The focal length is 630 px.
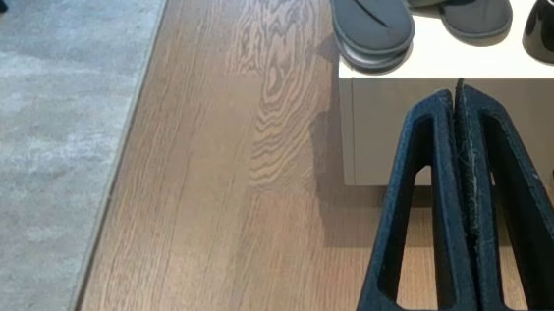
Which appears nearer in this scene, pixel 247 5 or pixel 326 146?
pixel 326 146

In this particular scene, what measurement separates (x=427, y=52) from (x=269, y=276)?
525 millimetres

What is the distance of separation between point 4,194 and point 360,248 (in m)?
0.716

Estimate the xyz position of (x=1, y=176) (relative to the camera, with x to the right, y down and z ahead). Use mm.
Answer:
(-547, 39, 1402)

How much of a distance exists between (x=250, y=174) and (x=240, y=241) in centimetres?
15.5

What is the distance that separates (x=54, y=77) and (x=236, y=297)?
713 millimetres

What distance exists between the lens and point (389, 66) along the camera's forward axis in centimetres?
91.7

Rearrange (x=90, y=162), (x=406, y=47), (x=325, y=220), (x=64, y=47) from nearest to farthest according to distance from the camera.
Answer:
(x=406, y=47)
(x=325, y=220)
(x=90, y=162)
(x=64, y=47)

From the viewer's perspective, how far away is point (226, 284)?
120.3 cm

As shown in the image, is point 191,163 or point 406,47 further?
point 191,163

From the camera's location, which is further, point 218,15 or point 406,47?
point 218,15

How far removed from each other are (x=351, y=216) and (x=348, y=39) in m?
0.437

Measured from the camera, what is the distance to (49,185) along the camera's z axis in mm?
1375

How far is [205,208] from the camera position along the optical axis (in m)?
1.304

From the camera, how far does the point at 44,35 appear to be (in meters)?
1.632

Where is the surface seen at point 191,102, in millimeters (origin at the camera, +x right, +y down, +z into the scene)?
(-186, -121, 1468)

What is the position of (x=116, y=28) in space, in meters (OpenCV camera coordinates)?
(-0.382, -0.312, 1.623)

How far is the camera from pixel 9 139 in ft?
4.774

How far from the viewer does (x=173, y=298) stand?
120.3cm

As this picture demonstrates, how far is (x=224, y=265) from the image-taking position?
1228 mm

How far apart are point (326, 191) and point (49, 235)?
0.532 meters

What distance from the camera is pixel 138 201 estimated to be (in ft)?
4.371

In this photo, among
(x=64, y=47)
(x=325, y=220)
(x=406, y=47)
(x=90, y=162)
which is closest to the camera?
(x=406, y=47)
